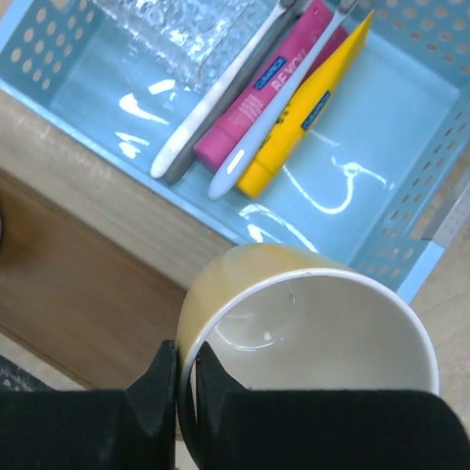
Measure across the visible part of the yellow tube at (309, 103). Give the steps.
Actual size ≈ 2.2 cm
Edge pixels: (295, 94), (321, 111)
Size in the image = √((321 - 295)² + (111 - 94)²) = 31 px
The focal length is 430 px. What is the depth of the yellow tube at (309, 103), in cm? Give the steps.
Depth = focal length × actual size / size in the image = 430 × 2.2 / 31 = 30.5 cm
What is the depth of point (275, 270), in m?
0.125
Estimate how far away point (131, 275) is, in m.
0.311
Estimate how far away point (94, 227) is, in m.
0.336
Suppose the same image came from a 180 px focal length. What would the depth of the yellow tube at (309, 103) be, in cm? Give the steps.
Depth = focal length × actual size / size in the image = 180 × 2.2 / 31 = 12.8 cm
